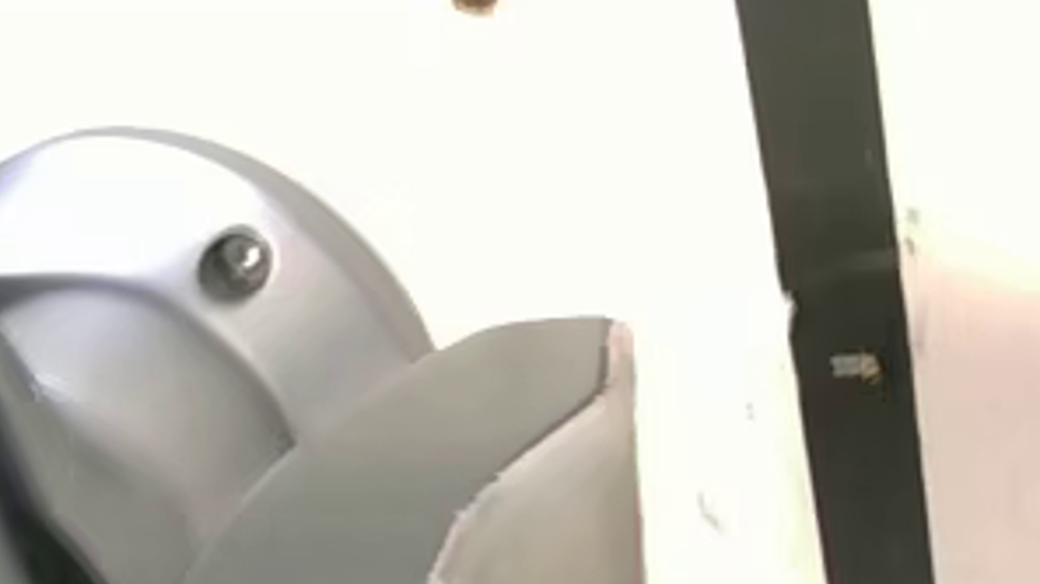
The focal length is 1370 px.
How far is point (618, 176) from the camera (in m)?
0.226
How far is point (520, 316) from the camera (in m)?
0.244
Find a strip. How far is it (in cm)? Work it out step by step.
Pixel: (835, 264)
Edge pixels: (780, 280), (898, 265)
Apparent size = √((898 - 780)² + (280 - 265)²) = 119 px
True size ≈ 1.9 cm
Depth = focal length · true size / apparent size = 1370 · 1.9 / 119 = 21.9 cm
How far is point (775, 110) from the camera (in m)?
0.215
